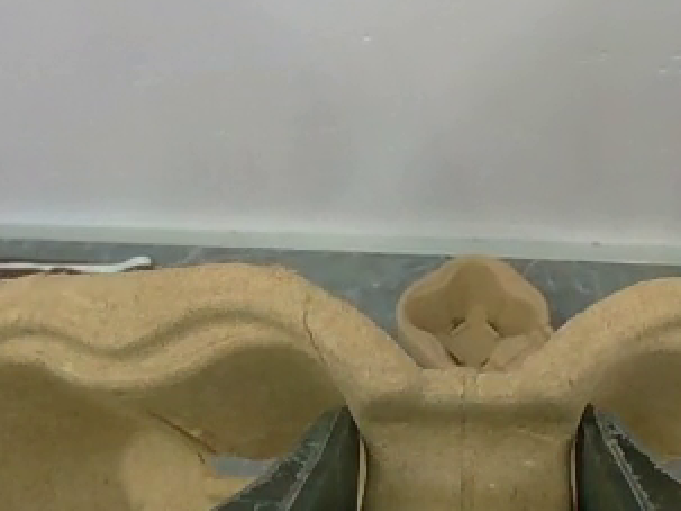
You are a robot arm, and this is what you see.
Straight-line distance, the surface at (70,91) to the surface at (41,93)? In inches, please. Reply in plain English.

As the crow flies, the surface at (70,91) to the surface at (41,93) is 1.1 inches.

which one is more distant the surface at (668,386) or the surface at (41,93)
Reply in plain English.

Between the surface at (668,386) and the surface at (41,93), the more distant from the lens is the surface at (41,93).

Need to know the nearer one: the surface at (252,381) or the surface at (421,165). Reply in plain English.

From the camera's viewpoint, the closer of the surface at (252,381) and the surface at (421,165) is the surface at (252,381).

Give an estimate of the distance between the surface at (257,82) and the surface at (252,381). In inches, please. Reply in plain English.

Between the surface at (257,82) and the surface at (252,381), the distance is 23.9 inches.

What is the depth value of the surface at (257,82)? In inches, please. Reply in plain English.

The distance between the lens and the surface at (257,82) is 28.7 inches.

Find the distance between the surface at (347,246) and the camera. In inches, please. Reply in plain English.

The distance between the camera and the surface at (347,246) comes out to 31.9 inches.

what is distance of the surface at (70,91) to the camera
In inches, please. Reply in plain English.

The surface at (70,91) is at a depth of 30.5 inches.

